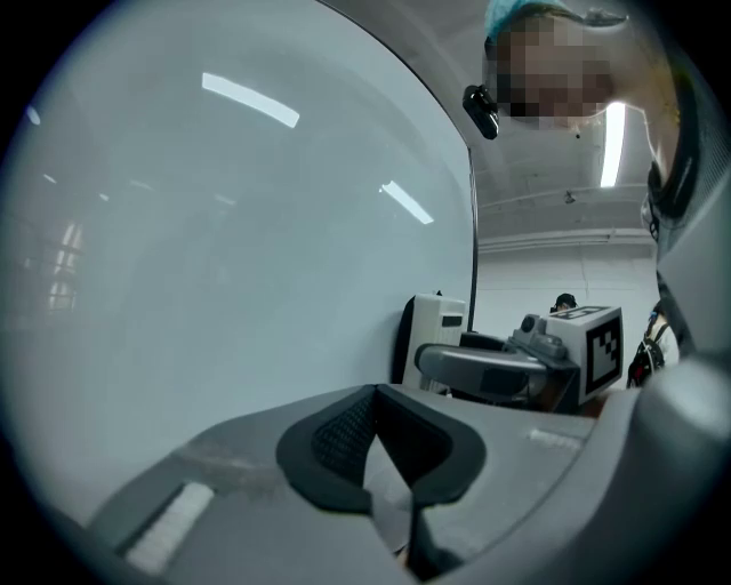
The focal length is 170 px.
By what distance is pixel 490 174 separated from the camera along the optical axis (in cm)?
183.9

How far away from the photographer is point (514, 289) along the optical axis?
7.132 ft

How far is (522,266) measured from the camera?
2099 millimetres

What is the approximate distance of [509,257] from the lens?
7.396ft
